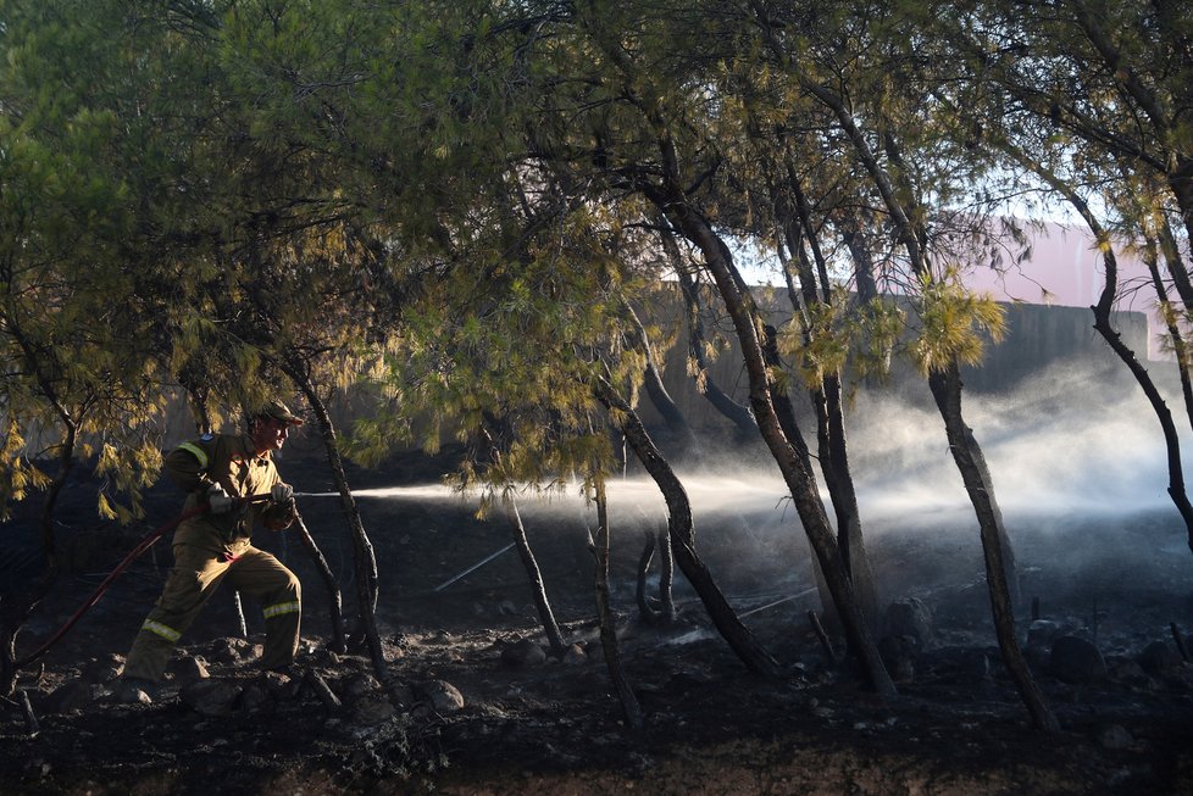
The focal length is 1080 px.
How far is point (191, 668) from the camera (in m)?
7.953
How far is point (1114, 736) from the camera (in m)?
6.266
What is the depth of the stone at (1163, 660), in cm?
833.6
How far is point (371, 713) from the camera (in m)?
6.660
